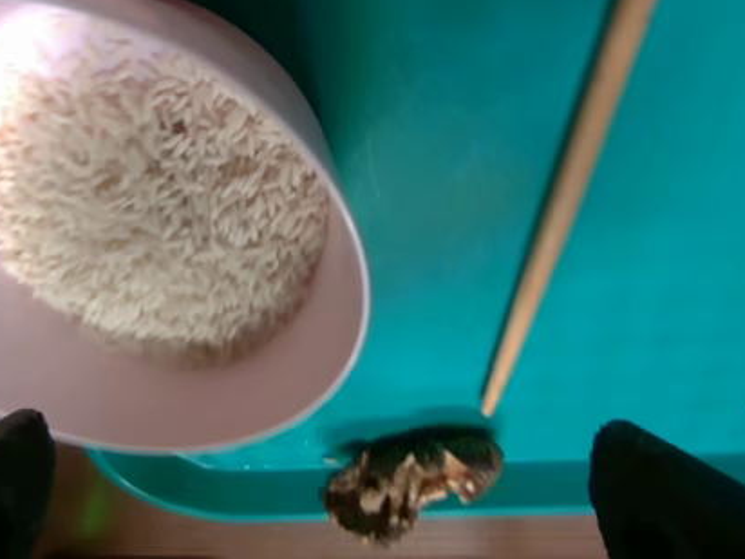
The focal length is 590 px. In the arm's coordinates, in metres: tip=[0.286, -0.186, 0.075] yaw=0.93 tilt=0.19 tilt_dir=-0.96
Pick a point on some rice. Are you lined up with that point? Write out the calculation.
Rice: pixel (150, 189)
Where the gripper would land: (333, 257)
Offset right in the picture ≈ -0.045 m
Offset up in the picture ≈ 0.007 m
Picture right, in the arm's axes = (cos(yaw), sin(yaw)) = (cos(0.93), sin(0.93)) = (0.598, 0.802)
Picture up, in the arm's axes = (-sin(yaw), cos(yaw)) = (-0.802, 0.598)
Move = offset right × picture right + offset up × picture up = -0.045 × (0.598, 0.802) + 0.007 × (-0.802, 0.598) = (-0.033, -0.032) m
New position = tip + move = (0.286, -0.186) + (-0.033, -0.032) = (0.253, -0.218) m
Length of the move = √((-0.033)² + (-0.032)²) = 0.046 m
Lined up (within 0.02 m)? 0.046 ≥ 0.02, so no
